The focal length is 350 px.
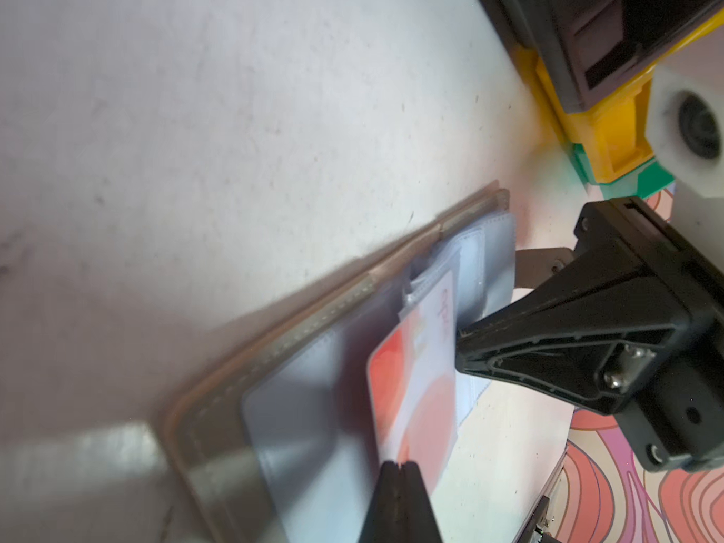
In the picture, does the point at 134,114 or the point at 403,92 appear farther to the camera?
the point at 403,92

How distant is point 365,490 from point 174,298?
3.46 inches

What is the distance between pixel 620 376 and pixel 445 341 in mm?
76

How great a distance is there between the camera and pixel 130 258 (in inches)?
2.39

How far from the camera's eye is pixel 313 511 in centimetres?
9.9

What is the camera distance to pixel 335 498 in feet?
0.347

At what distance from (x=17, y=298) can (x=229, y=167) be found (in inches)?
1.36

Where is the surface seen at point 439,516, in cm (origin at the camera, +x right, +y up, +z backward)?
(4.4, -12.9, -19.1)

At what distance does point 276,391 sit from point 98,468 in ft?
0.104

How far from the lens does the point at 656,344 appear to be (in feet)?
0.380

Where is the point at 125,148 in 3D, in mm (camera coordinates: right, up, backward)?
(-35, 17, -57)

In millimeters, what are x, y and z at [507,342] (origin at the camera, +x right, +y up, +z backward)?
(58, -26, -133)

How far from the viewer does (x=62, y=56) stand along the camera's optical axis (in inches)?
2.01

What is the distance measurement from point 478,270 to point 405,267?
53 mm

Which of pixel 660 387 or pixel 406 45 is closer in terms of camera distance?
pixel 406 45

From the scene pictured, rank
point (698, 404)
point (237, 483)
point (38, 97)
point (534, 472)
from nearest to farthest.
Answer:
1. point (38, 97)
2. point (237, 483)
3. point (698, 404)
4. point (534, 472)

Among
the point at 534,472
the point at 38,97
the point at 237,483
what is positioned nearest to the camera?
the point at 38,97

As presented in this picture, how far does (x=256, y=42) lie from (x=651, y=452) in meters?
0.191

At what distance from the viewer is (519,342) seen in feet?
0.432

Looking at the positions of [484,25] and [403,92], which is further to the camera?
[484,25]

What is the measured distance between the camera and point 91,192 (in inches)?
2.19

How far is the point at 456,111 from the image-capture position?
0.123m

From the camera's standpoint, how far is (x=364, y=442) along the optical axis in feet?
0.362
